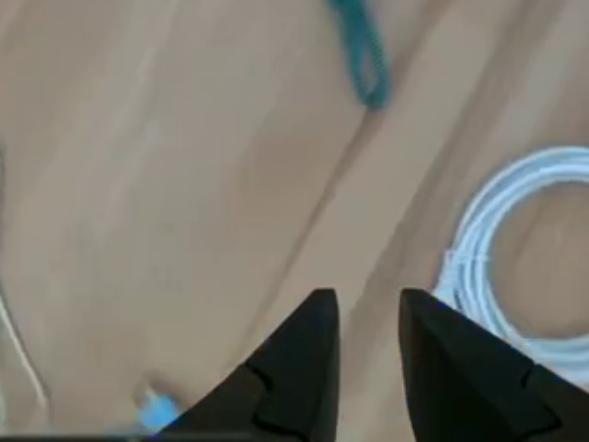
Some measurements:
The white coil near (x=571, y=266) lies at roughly 14 inches from the camera.
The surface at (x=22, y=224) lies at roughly 13 inches from the camera.
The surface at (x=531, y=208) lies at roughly 13 inches from the camera.
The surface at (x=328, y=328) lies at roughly 3 inches from the camera.
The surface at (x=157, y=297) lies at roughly 13 inches from the camera.
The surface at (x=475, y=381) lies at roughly 3 inches from the camera.
